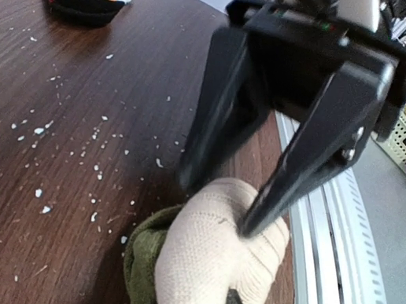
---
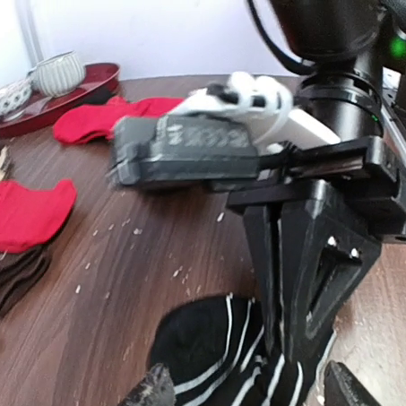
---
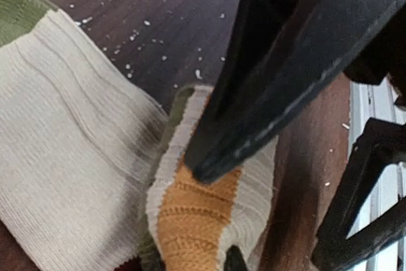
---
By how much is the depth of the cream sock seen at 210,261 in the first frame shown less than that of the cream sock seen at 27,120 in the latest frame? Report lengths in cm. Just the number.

3.2

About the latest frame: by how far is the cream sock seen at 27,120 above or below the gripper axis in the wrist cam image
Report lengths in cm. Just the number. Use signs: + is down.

-3.0

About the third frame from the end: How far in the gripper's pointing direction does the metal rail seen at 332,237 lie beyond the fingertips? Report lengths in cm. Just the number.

10.1

